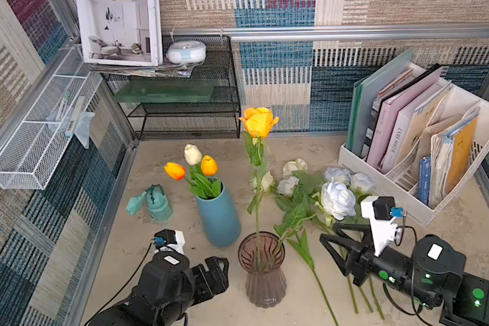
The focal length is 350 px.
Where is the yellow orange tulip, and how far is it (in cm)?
(209, 166), 72.2 cm
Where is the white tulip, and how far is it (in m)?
(193, 155), 0.746 m
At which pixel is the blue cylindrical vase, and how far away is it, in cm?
(217, 212), 81.3 cm
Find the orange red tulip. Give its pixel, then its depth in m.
(177, 171), 0.743 m
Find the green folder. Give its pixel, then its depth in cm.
(358, 127), 100.1 cm
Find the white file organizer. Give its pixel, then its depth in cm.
(418, 141), 100.8 cm
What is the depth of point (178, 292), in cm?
54.5
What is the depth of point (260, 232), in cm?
74.6
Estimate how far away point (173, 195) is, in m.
1.07
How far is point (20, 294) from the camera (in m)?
0.75
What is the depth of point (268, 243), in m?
0.76
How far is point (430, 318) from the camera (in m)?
0.85
